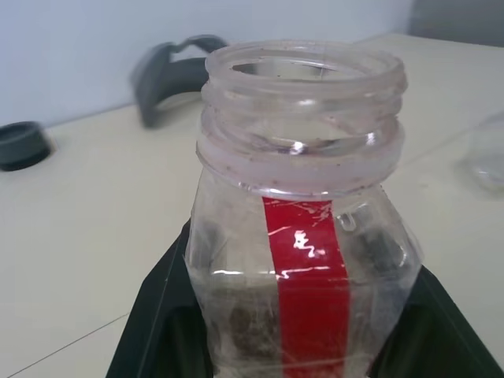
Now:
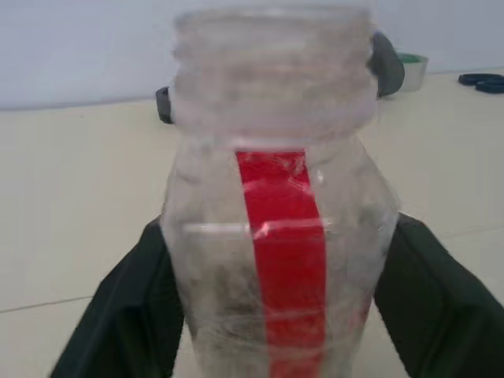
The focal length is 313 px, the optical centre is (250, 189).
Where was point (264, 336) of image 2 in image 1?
moved
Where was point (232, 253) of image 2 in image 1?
moved
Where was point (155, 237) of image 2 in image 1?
on the gripper
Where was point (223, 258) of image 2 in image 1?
moved
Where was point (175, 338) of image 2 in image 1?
on the gripper
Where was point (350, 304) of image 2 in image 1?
on the gripper
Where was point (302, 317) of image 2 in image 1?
on the gripper
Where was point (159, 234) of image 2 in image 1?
on the gripper
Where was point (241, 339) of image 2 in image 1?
moved
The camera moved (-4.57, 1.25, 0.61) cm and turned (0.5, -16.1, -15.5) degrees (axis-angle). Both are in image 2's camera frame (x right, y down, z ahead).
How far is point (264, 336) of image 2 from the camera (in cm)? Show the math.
Same point in image 1: it moved, so can't triangulate
Depth: about 7.2 cm
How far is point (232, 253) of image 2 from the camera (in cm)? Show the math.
Same point in image 1: it moved, so can't triangulate
Depth: about 6.4 cm
